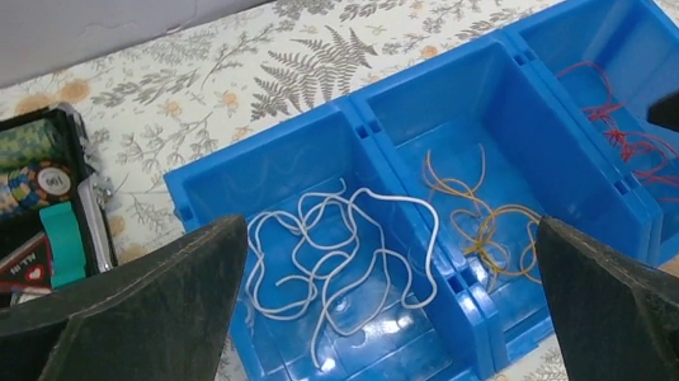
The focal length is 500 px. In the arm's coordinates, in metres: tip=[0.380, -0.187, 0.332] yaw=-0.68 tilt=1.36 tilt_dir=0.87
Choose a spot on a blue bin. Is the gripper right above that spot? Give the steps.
Blue bin: pixel (415, 358)
Spot straight below the gripper: (365, 358)
Offset right in the picture: about 0.042 m
Offset up in the picture: about 0.001 m
Picture right, in the arm's axes = (cos(yaw), sin(yaw)) = (cos(-0.68), sin(-0.68)) = (0.778, -0.629)
Picture up, in the arm's axes = (-sin(yaw), cos(yaw)) = (0.629, 0.778)
Move = offset right * picture right + offset up * picture up = 0.042 * (0.778, -0.629) + 0.001 * (0.629, 0.778) = (0.033, -0.026) m
New position = tip + move = (0.380, -0.187) + (0.033, -0.026) = (0.413, -0.213) m
Distance to move = sqrt(0.033^2 + (-0.026)^2) = 0.042 m
Lined up (within 0.02 m)? 0.042 >= 0.02, so no
